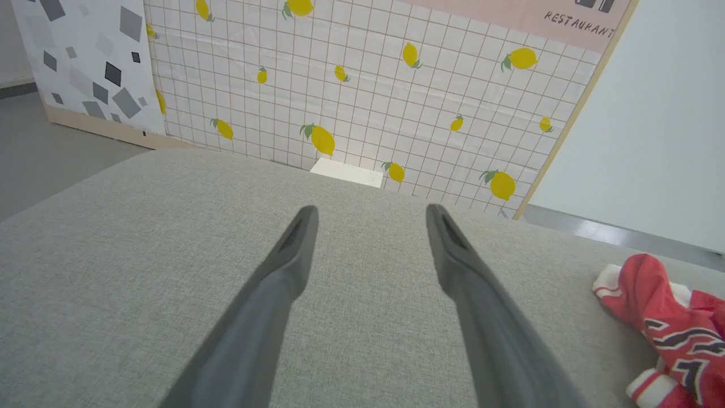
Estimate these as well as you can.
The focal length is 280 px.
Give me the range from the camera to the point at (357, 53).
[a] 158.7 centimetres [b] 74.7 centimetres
b
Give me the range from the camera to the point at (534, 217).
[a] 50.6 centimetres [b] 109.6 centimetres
b
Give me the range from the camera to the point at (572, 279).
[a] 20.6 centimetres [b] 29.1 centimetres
b
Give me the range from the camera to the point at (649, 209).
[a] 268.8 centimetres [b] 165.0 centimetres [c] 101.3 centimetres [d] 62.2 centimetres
c
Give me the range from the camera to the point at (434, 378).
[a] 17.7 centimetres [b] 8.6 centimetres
a
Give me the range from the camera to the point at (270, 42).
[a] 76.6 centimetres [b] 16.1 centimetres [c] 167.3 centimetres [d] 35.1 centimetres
a
